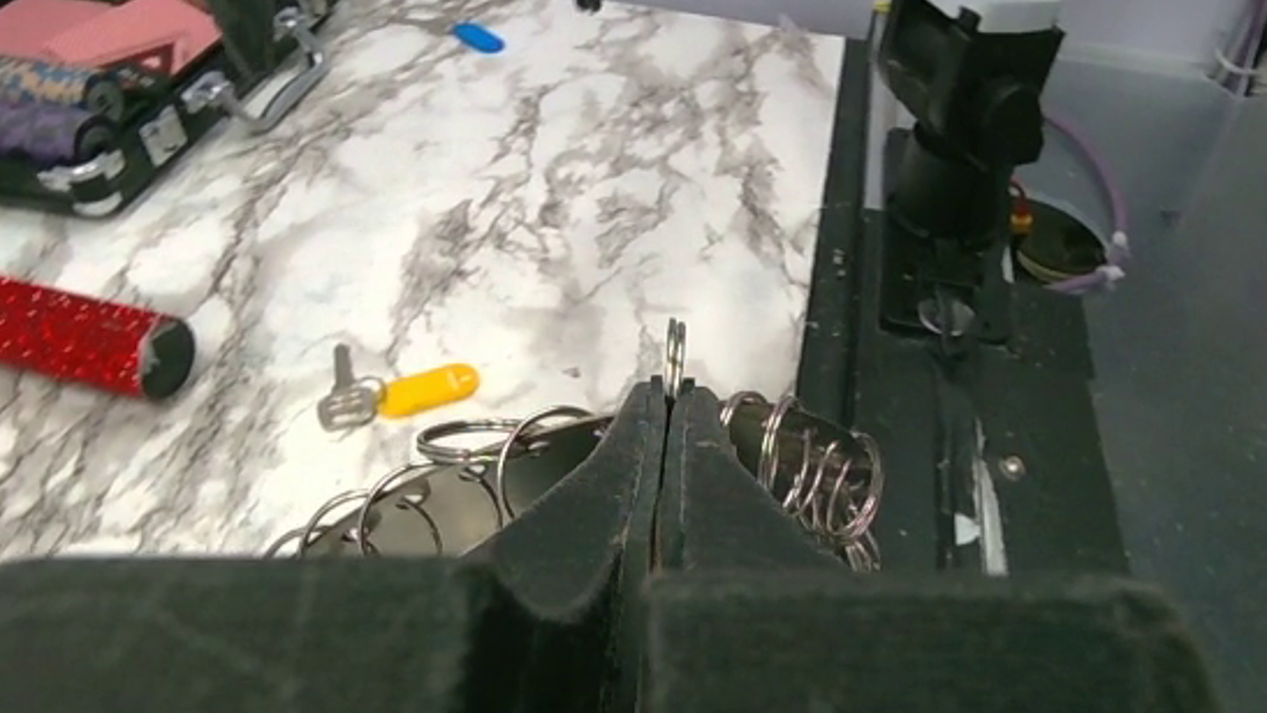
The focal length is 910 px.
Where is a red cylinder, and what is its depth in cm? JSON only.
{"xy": [133, 353], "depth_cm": 38.5}
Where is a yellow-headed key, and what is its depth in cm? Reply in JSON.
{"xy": [441, 387], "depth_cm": 42.5}
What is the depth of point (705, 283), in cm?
50.2
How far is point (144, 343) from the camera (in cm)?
38.5
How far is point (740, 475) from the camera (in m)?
0.10
